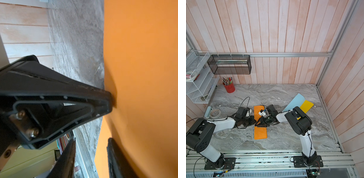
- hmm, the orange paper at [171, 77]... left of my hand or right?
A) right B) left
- A)
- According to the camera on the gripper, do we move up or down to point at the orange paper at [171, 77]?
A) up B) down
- A)
